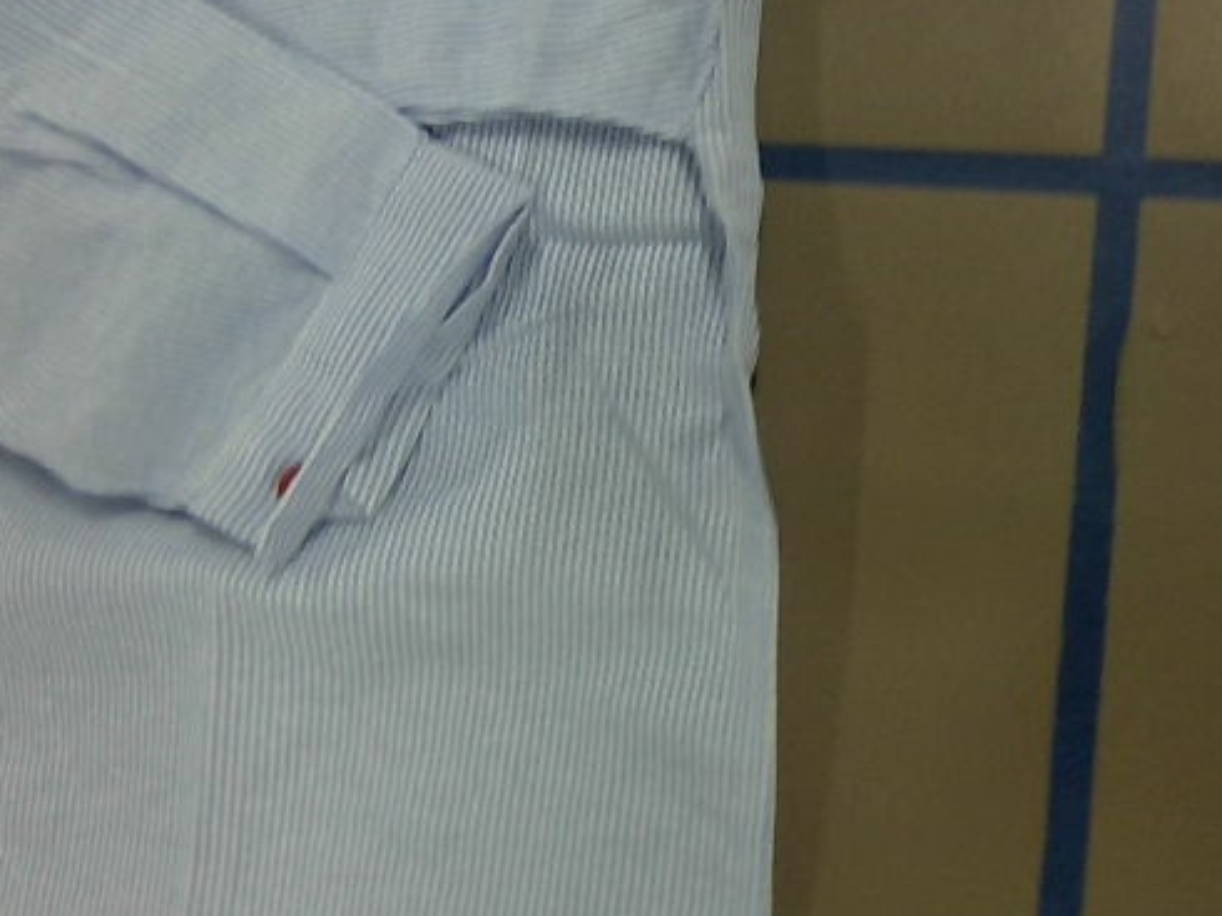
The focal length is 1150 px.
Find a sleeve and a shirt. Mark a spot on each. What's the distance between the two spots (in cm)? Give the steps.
Sleeve: pixel (242, 267), depth ~ 31.5 cm
Shirt: pixel (379, 561), depth ~ 29.5 cm
Difference in the image plane ~ 8.9 cm
Depth difference = 31.5 - 29.5 = 2.0 cm
Distance = sqrt(difference in the image plane**2 + depth difference**2) = sqrt(8.9**2 + 2.0**2) = 9.1 cm
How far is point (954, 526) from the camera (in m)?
0.272
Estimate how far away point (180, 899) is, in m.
0.296
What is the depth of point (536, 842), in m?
0.280
